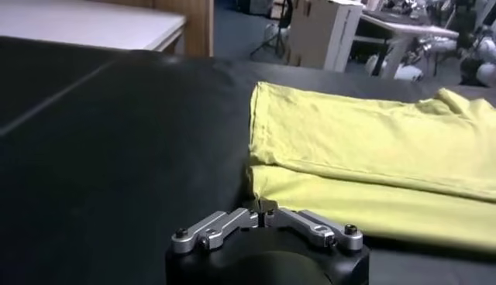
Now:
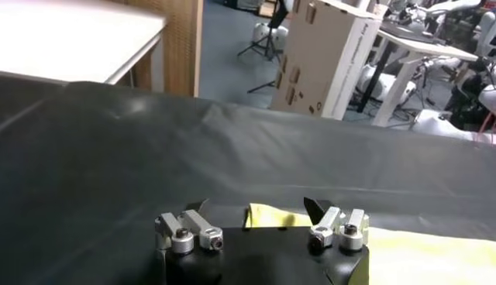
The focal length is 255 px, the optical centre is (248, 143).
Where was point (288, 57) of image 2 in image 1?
[291, 48]
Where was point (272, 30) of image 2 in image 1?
[281, 29]
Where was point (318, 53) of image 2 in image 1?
[314, 40]
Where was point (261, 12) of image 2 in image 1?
[272, 15]
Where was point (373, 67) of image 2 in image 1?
[377, 57]
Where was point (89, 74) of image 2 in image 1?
[139, 48]
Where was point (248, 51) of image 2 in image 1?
[260, 50]
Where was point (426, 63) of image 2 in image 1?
[425, 47]
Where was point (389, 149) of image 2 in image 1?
[335, 81]
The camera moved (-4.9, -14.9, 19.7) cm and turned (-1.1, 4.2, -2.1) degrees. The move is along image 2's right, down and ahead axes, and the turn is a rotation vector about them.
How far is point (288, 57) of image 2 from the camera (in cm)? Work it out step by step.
In image 1: (291, 48)
Lens distortion: small
With the camera's turn undone = (291, 48) rotated by (1.1, -4.2, 2.1) degrees = (276, 45)
Disparity in x = 276 − 288 = -12 px
Pixels from centre = 276 − 248 = 28 px
Depth = (focal length × move right − pixels from centre × move ahead) / disparity = (255 × (-4.9) − 28 × 19.7) / (-12) = (-1249.5 − 551.6) / (-12) = -1801.1 / (-12) = 150.1 cm
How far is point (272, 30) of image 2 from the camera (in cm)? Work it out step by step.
In image 1: (281, 29)
Lens distortion: small
With the camera's turn undone = (281, 29) rotated by (1.1, -4.2, 2.1) degrees = (267, 25)
Disparity in x = 267 − 272 = -5 px, too small to triangulate
Depth ≈ 341.2 cm
